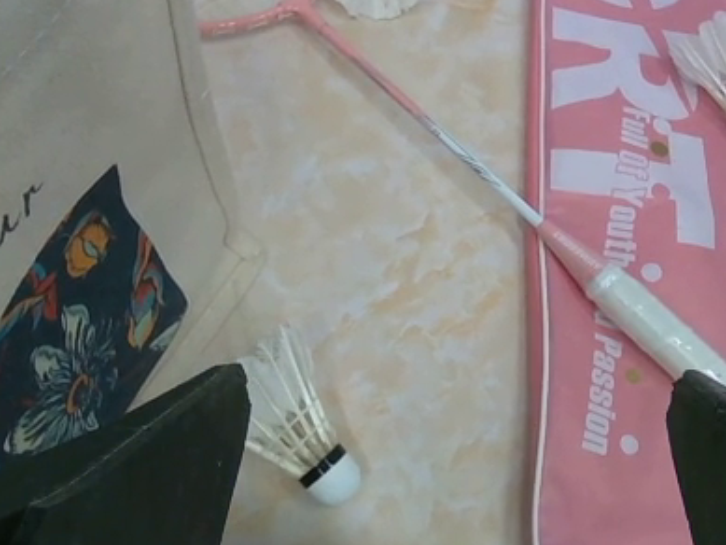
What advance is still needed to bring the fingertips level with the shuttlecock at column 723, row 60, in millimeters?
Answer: 319 millimeters.
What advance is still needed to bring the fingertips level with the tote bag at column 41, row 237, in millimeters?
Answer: 74 millimeters.
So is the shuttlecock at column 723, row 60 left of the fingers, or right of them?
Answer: I'm going with right.
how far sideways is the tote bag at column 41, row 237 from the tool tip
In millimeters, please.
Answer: 126 millimeters to the left, more or less.
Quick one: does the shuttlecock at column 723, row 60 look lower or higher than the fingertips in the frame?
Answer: In the frame, the shuttlecock at column 723, row 60 appears higher than the fingertips.
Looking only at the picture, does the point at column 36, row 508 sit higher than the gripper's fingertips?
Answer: No.
